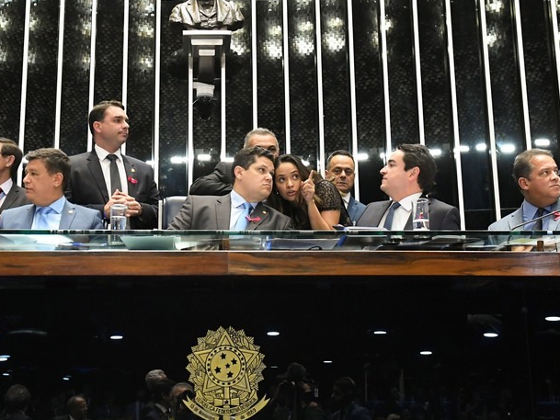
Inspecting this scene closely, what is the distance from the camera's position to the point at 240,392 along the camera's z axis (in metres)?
2.77

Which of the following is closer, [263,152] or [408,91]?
[263,152]

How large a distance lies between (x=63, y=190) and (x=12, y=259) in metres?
1.04

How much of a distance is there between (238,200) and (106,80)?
3.63m

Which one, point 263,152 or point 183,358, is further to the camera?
point 263,152

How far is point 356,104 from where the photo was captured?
23.2ft

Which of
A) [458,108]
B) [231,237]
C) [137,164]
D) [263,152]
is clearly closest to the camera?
[231,237]

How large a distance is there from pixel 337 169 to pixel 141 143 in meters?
2.31

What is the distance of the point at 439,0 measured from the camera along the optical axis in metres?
7.21

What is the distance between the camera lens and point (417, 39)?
713 centimetres

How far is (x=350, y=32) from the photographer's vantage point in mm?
7232

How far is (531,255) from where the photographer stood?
2.81m

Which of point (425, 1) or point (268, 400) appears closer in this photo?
point (268, 400)

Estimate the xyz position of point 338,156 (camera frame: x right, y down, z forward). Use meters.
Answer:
(0.31, -0.28, 5.16)

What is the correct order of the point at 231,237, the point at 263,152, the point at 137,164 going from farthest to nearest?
the point at 137,164, the point at 263,152, the point at 231,237

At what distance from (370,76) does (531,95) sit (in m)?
1.14

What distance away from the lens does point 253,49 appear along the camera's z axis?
7.24 meters

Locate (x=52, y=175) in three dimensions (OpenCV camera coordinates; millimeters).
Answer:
(-852, -131, 3580)

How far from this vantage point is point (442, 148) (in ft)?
22.7

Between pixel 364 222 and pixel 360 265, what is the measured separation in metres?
1.18

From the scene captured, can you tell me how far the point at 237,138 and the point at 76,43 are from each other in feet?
4.58

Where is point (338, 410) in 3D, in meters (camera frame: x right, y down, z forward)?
(0.17, 0.57, 2.78)

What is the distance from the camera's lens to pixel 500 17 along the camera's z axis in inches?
279
